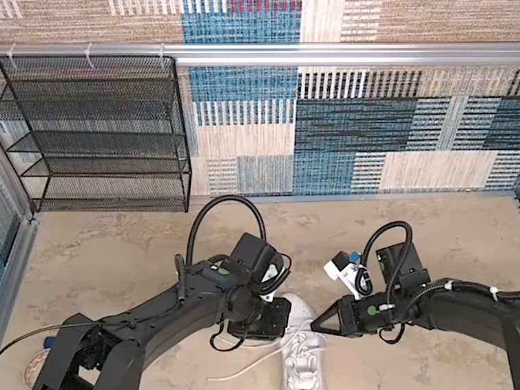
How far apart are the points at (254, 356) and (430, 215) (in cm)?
53.7
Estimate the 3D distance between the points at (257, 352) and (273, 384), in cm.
7.2
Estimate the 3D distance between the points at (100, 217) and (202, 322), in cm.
63.8
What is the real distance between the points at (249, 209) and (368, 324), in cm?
27.3
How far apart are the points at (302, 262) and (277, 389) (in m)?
0.30
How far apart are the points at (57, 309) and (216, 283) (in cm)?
51.0
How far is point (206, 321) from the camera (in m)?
0.66
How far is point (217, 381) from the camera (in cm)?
94.4
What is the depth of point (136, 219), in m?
1.20
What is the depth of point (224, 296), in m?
0.68
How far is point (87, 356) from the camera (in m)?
0.56
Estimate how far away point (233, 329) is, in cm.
86.8
